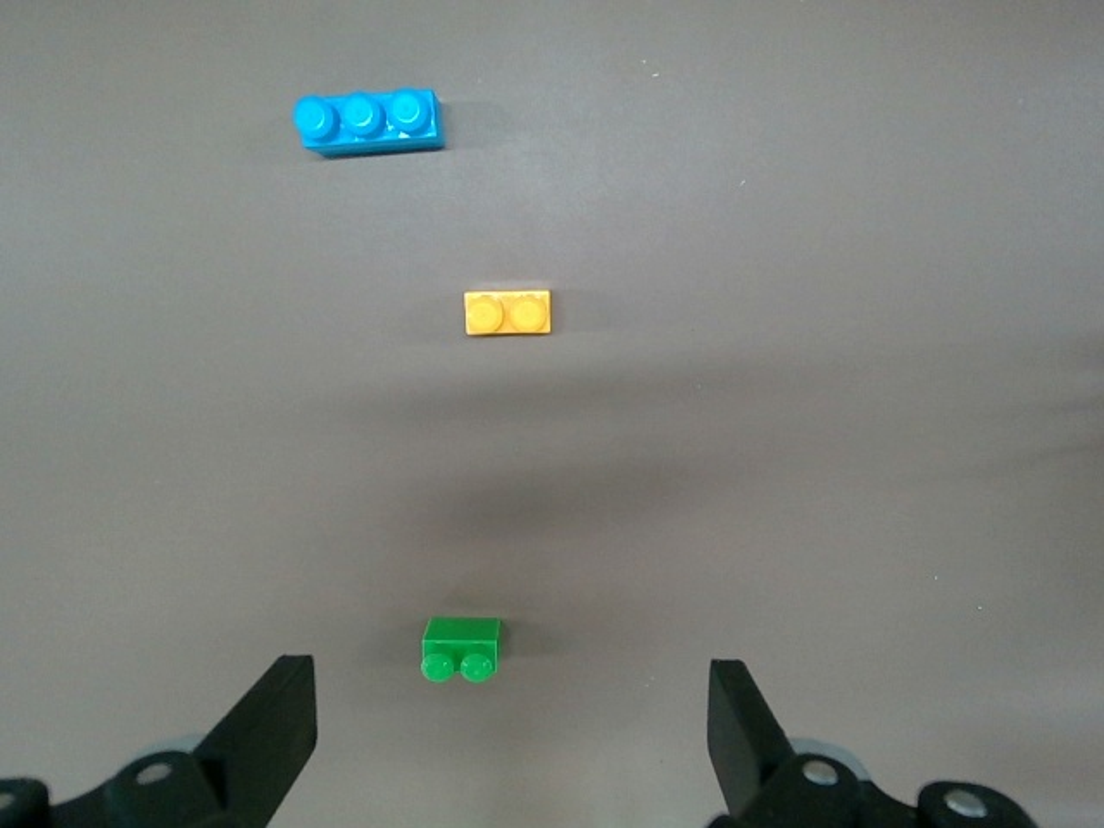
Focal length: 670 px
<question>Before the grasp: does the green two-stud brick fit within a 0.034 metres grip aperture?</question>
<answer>nope</answer>
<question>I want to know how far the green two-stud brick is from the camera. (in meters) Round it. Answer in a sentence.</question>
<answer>It's 0.55 metres away.</answer>
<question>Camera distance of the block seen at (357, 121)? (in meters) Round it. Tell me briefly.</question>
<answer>Somewhere near 0.45 metres.</answer>
